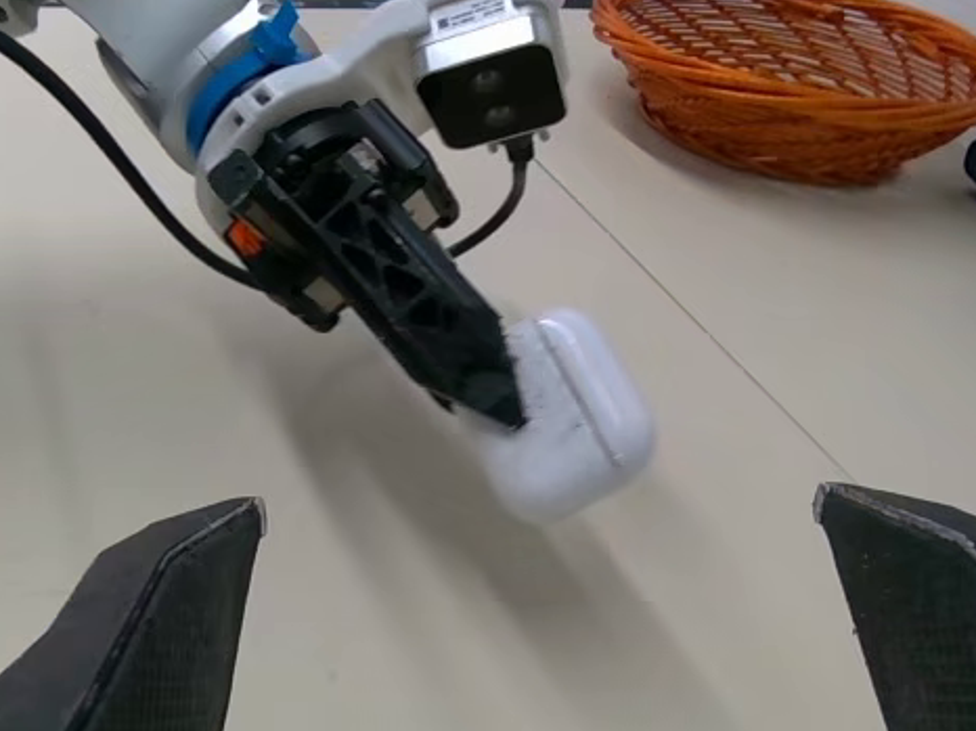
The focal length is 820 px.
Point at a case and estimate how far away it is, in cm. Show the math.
Location: (568, 415)
Opposite edges: (507, 346), (602, 497)
Size in the image = √((602 − 507)² + (497 − 346)²) = 178 px
Real size ≈ 4.7 cm
Distance from the camera = focal length × real size ÷ size in the image = 820 × 4.7 ÷ 178 = 21.7 cm
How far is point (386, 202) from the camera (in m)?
0.21
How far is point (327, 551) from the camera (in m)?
0.26
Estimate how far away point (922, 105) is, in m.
0.44
